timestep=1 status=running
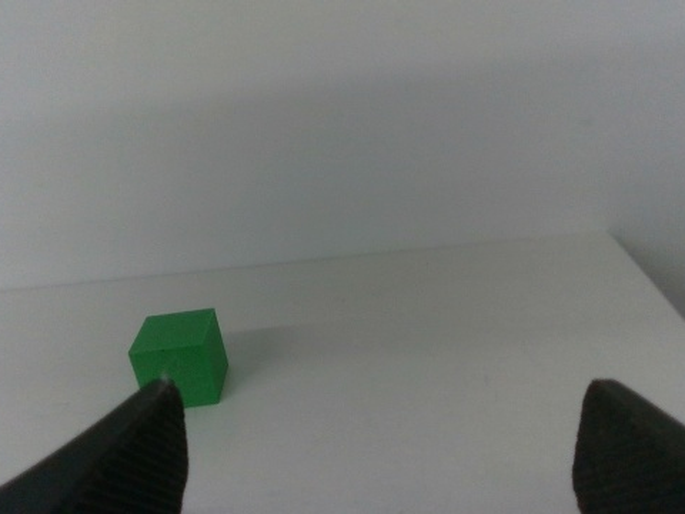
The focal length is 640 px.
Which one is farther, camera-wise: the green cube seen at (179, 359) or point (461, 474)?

I think the green cube seen at (179, 359).

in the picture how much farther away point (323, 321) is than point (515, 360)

8.0 cm.

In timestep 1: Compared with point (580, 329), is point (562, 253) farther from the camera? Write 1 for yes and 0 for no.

1

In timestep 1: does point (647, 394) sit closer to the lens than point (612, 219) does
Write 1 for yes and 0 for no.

1

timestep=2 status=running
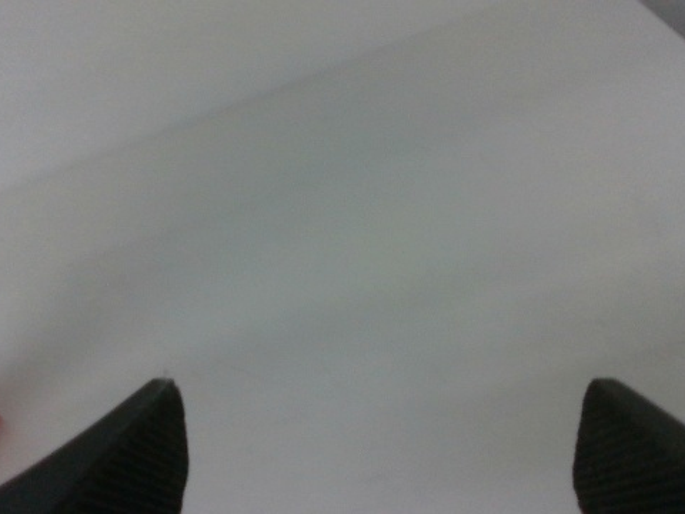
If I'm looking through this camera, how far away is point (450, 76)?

Somewhere near 51.2 cm.

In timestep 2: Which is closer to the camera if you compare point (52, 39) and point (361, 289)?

Point (361, 289) is nearer the lens.

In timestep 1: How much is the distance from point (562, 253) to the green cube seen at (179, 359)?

About 35.6 cm apart.

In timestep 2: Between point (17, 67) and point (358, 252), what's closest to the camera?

The closer one is point (358, 252).

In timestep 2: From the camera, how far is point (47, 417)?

Approximately 37.2 cm.

